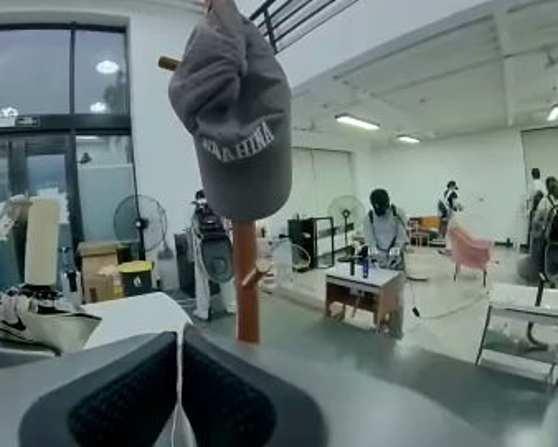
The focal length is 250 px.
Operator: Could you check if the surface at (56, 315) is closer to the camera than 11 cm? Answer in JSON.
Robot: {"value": false}
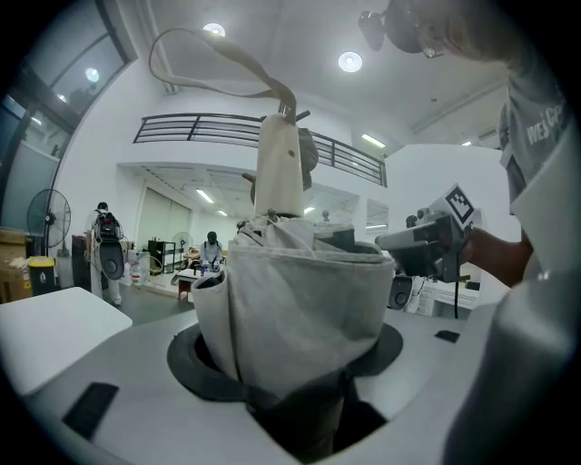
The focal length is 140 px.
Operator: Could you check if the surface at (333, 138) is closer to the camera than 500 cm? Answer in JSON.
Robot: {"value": true}
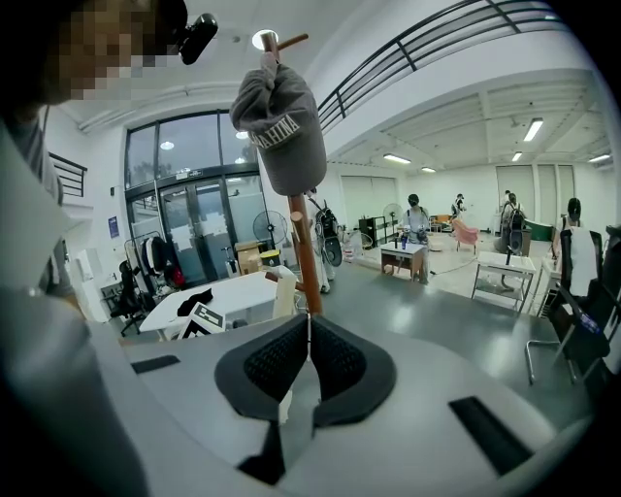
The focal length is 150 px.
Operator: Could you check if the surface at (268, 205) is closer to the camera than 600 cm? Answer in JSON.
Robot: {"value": true}
